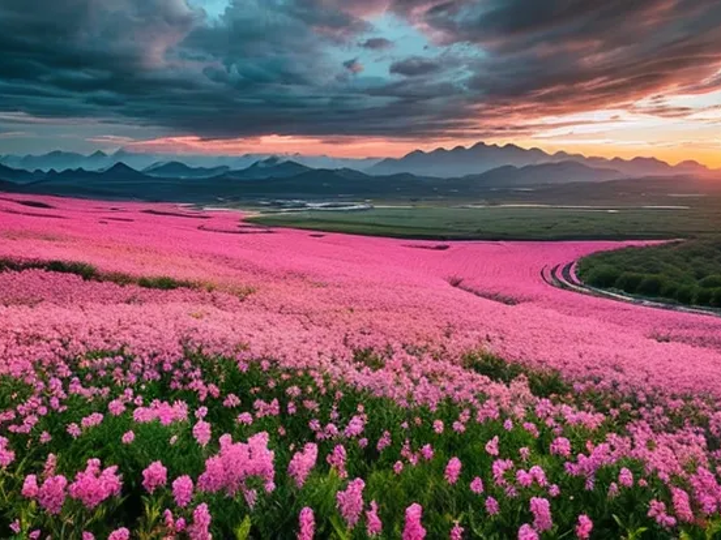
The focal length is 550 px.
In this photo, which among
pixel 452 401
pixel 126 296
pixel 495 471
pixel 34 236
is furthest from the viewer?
pixel 34 236

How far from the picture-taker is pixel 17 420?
5792mm

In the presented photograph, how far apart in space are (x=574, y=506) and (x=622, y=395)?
5276mm

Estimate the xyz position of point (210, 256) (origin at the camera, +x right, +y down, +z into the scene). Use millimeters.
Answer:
(-7297, -664, 26240)

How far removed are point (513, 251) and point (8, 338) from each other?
184 ft

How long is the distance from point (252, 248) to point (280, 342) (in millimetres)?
25881

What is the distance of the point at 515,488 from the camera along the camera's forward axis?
16.4ft

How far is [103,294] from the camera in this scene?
1405cm

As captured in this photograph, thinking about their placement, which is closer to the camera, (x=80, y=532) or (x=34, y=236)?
(x=80, y=532)

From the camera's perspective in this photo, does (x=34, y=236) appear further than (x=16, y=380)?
Yes

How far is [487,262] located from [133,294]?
122 feet

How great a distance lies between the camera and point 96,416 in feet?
17.8

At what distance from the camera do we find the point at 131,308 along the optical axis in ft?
38.7

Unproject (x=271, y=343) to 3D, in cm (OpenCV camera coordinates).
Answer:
(-157, 129, 949)

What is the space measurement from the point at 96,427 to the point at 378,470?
3.11 meters

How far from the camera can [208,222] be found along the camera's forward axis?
75.0m

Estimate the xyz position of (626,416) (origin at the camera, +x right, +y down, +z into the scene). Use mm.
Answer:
(4273, 2371, 9026)

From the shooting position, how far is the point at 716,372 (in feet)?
38.2

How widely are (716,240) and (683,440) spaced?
68.4 metres

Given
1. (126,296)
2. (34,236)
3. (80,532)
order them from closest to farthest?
(80,532)
(126,296)
(34,236)

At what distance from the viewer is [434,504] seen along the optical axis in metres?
5.03

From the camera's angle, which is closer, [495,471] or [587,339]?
[495,471]

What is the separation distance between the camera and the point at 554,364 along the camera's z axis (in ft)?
36.7
